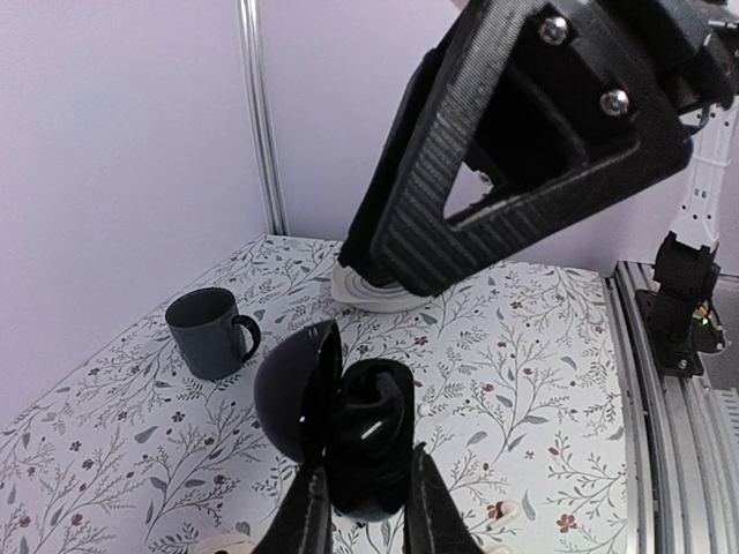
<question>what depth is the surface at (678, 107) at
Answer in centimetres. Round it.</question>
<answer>7 centimetres.</answer>
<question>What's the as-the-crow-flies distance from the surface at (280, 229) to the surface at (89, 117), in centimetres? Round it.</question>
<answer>51 centimetres.</answer>
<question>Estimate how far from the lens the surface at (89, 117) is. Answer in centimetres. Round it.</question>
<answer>44 centimetres.</answer>
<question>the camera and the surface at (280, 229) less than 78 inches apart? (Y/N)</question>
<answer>Y.</answer>
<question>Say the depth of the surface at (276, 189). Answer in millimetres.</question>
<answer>861 millimetres.</answer>
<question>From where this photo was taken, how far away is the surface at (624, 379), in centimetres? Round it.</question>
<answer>39 centimetres.</answer>
